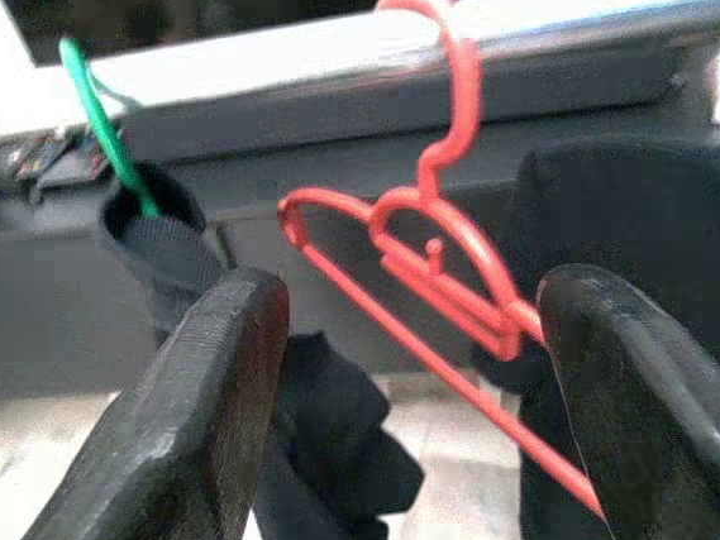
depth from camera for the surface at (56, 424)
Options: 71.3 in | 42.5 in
42.5 in
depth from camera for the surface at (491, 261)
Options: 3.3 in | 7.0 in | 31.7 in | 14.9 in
7.0 in
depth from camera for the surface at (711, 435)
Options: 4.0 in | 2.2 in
2.2 in
